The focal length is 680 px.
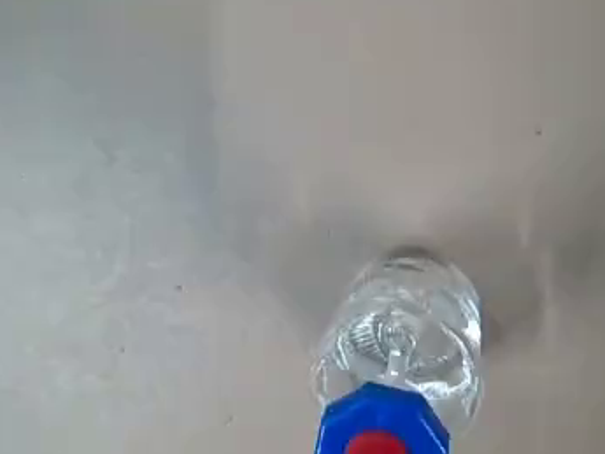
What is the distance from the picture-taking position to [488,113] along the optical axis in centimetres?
24.3

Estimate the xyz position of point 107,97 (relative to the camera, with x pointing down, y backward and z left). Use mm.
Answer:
(-50, -279, 74)

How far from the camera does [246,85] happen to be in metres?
0.264

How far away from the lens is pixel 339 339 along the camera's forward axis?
0.715 feet

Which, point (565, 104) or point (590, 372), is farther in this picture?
point (590, 372)

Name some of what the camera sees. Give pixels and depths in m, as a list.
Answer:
- dropper bottle (397, 347): 0.207 m

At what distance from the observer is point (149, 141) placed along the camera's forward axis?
0.279 meters

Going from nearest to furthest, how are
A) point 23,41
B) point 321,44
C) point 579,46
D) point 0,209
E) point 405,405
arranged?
point 405,405, point 579,46, point 321,44, point 23,41, point 0,209

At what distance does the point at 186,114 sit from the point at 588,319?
0.574 ft

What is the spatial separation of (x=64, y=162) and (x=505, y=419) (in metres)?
0.208

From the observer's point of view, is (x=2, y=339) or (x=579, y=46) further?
(x=2, y=339)

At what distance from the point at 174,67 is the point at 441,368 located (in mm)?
152

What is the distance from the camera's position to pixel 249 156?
270 mm

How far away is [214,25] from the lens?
0.858ft

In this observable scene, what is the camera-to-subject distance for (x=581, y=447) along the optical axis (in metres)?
0.264

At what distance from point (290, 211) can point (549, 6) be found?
0.122 metres

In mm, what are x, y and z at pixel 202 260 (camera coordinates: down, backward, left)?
(14, -286, 39)

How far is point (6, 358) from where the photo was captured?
1.051 ft
